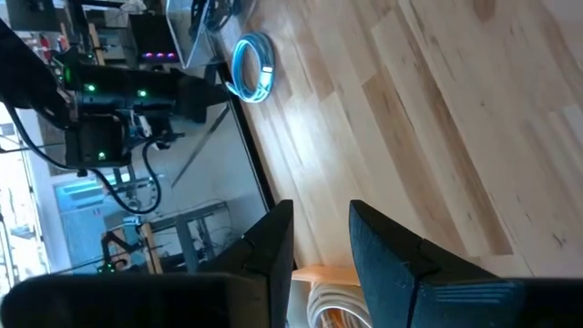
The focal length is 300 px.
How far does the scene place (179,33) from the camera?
24.81 inches

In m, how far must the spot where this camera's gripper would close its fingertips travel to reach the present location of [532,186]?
0.24

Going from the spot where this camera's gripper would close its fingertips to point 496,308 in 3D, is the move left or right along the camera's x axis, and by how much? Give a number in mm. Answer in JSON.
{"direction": "right", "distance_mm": 18}

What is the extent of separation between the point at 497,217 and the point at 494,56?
149mm

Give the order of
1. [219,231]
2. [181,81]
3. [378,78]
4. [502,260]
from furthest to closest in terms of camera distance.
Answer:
[219,231] > [181,81] > [378,78] > [502,260]

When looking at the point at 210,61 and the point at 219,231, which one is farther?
the point at 219,231

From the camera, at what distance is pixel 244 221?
2.98m

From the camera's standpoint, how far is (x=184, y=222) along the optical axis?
313.7cm

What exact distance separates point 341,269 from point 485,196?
0.883ft

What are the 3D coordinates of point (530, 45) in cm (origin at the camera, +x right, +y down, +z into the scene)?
(19.1, -9.8, 23.5)

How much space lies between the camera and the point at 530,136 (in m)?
0.25

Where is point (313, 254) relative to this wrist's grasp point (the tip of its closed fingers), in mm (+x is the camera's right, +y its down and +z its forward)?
(27, 144, 440)

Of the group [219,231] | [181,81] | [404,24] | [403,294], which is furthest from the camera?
[219,231]

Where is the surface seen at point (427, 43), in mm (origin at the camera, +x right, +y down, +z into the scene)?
(138, -127, 302)

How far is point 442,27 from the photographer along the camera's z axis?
287mm

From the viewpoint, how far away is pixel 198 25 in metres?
0.56

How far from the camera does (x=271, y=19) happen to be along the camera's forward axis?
20.18 inches

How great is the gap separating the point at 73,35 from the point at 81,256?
250.9 cm

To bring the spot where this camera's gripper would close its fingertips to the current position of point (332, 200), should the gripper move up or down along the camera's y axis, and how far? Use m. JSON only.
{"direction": "down", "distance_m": 0.036}

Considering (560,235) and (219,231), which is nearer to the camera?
(560,235)

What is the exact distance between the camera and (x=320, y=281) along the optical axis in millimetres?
440

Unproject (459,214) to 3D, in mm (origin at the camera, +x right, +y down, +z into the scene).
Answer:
(176, 51, 311)

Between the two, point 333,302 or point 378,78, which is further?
point 333,302

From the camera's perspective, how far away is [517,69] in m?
0.24

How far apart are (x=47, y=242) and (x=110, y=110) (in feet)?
13.14

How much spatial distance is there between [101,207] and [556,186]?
4.24 meters

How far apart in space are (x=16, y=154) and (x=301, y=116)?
13.805ft
